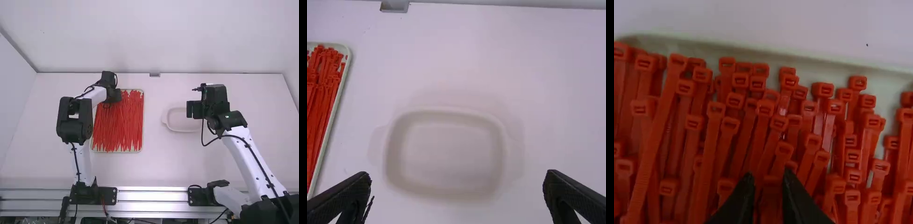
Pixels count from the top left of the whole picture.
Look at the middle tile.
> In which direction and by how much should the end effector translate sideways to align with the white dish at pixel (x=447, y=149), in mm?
Left by 18 millimeters.
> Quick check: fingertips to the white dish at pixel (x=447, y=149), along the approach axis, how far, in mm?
187 millimeters.
